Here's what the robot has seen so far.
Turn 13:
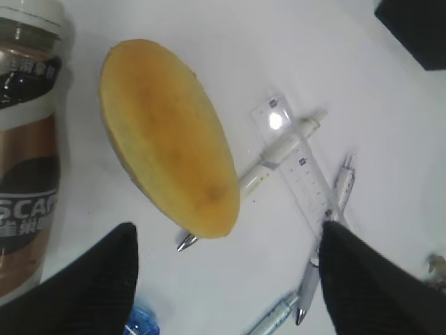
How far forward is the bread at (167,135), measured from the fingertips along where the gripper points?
5.9 cm
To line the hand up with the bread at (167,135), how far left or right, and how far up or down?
3.0 cm left; 2.2 cm up
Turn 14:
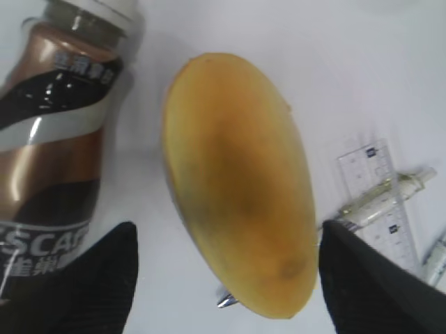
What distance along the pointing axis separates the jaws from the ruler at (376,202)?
7.1 cm
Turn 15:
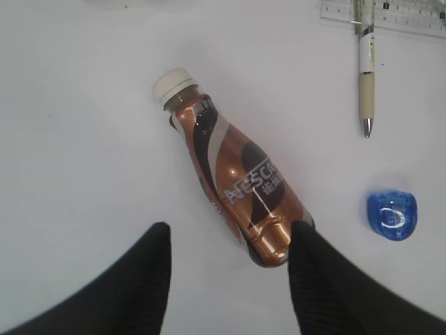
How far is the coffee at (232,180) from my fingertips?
12.4 cm
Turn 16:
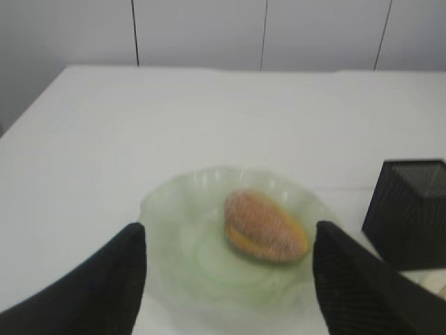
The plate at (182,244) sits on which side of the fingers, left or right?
left
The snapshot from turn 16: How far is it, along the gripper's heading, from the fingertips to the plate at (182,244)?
22.7 cm
